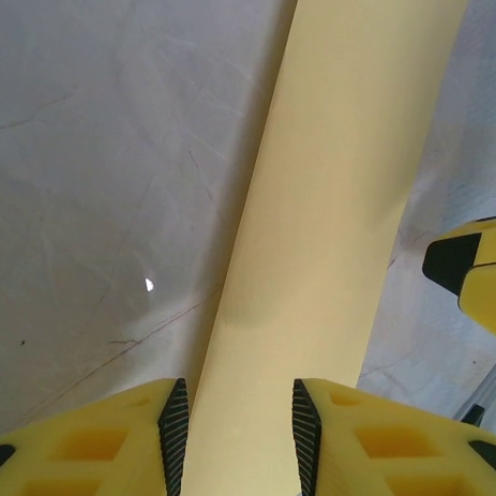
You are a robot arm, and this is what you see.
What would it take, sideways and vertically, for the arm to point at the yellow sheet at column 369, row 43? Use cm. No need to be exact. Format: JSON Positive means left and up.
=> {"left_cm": -4, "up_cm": 7}
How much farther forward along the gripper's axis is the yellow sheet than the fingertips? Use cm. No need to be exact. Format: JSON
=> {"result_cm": 7}
